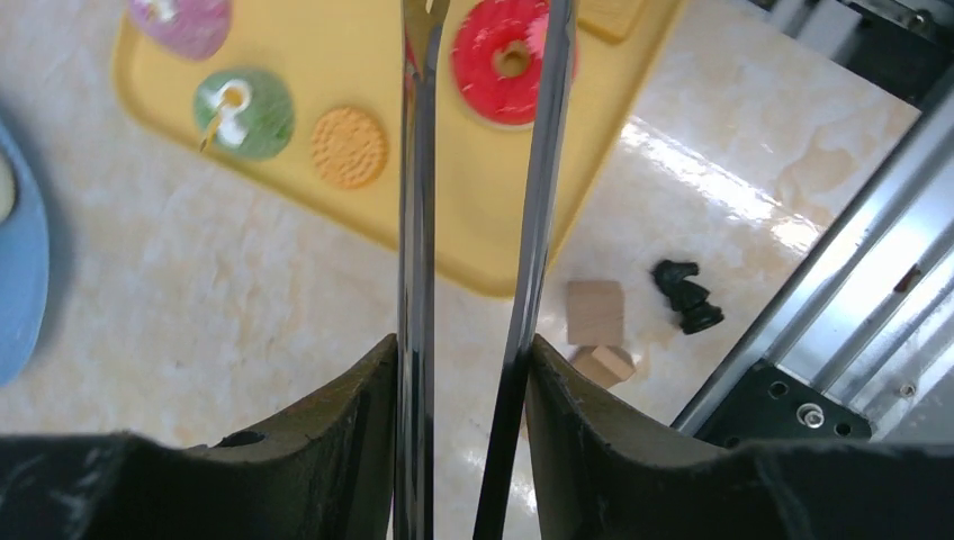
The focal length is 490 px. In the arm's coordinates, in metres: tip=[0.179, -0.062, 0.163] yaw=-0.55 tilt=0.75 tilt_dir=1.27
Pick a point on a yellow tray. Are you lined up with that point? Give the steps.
Yellow tray: pixel (326, 44)
Spot straight below the gripper: (525, 273)
Error right in the picture ≈ -0.120 m
Error up in the picture ≈ 0.135 m
Picture right, in the arm's axes = (cos(yaw), sin(yaw)) = (cos(-0.55), sin(-0.55)) = (0.853, -0.523)
Picture up, in the arm's axes = (-sin(yaw), cos(yaw)) = (0.523, 0.853)
Move = error right * picture right + error up * picture up = -0.120 * (0.853, -0.523) + 0.135 * (0.523, 0.853) = (-0.032, 0.178) m
New position = tip + move = (0.179, -0.062) + (-0.032, 0.178) = (0.147, 0.116) m
Length of the move = sqrt((-0.032)^2 + 0.178^2) = 0.181 m
Lined up (within 0.02 m)? 0.181 >= 0.02, so no
